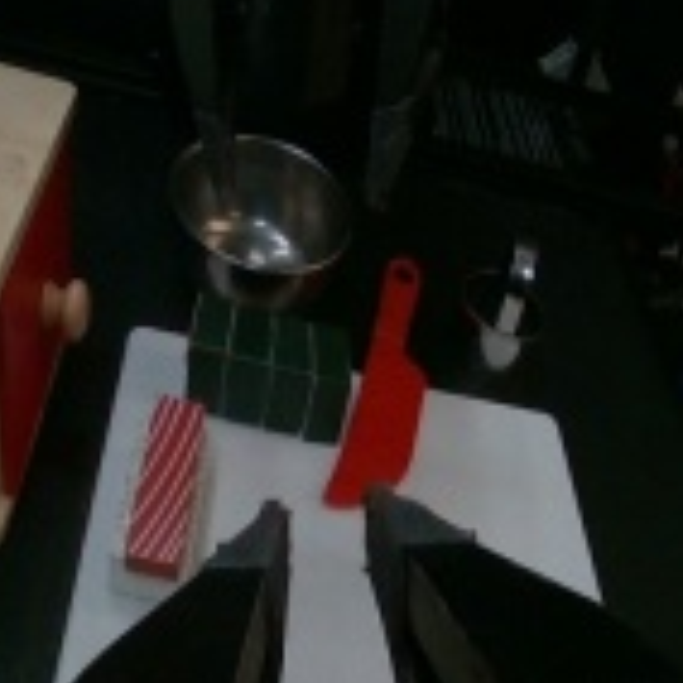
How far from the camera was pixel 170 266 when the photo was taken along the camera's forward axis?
18.37 inches

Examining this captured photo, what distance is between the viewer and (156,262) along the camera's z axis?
18.30 inches

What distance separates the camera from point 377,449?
1.329 feet

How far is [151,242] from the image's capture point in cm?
47.6

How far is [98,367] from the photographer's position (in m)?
0.403

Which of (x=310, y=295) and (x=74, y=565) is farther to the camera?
(x=310, y=295)

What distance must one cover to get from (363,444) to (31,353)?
0.560 feet

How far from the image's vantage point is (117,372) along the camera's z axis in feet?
1.324

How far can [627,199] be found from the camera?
2.052ft

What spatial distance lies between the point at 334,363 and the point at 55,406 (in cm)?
14.4

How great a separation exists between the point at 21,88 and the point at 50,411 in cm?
11.8

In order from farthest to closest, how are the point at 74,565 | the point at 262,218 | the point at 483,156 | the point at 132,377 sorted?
1. the point at 483,156
2. the point at 262,218
3. the point at 132,377
4. the point at 74,565

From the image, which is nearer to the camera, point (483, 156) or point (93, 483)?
point (93, 483)

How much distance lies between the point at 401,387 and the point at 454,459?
0.146 ft

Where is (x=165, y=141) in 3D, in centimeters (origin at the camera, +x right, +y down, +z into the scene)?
(-12.6, -10.7, 54.4)

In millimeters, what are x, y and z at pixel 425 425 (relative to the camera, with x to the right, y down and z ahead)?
(47, 36, 430)

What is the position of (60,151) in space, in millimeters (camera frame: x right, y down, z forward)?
(-129, -65, 346)

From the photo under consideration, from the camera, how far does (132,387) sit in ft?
1.306

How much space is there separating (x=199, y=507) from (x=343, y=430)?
92 mm

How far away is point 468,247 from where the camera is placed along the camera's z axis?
550mm

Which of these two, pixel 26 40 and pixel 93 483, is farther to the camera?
pixel 26 40

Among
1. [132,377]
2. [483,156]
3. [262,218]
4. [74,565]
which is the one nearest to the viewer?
[74,565]

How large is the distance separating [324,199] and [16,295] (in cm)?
22.4
